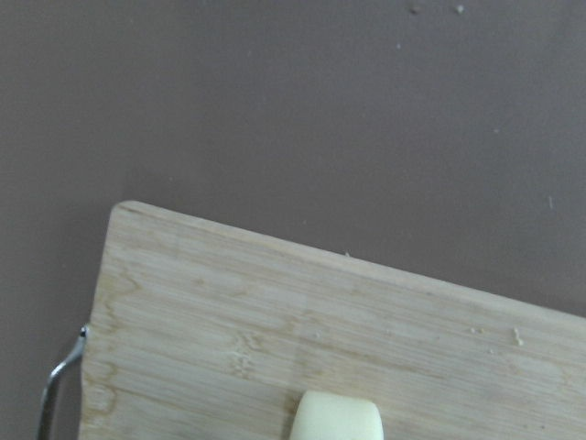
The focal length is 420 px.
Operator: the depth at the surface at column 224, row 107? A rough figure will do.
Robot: About 20 centimeters.
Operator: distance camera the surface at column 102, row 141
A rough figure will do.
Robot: About 20 centimeters.
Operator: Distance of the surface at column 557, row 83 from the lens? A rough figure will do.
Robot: About 19 centimeters.
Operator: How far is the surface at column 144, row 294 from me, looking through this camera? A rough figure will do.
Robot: About 19 centimeters.
